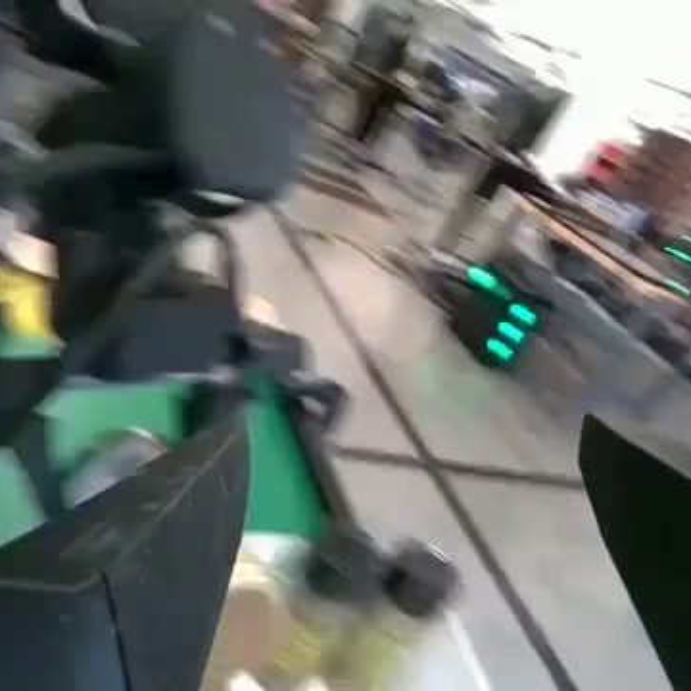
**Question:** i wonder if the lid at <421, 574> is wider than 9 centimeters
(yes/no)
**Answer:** no

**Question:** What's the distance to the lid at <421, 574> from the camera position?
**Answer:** That's 35.7 centimeters.

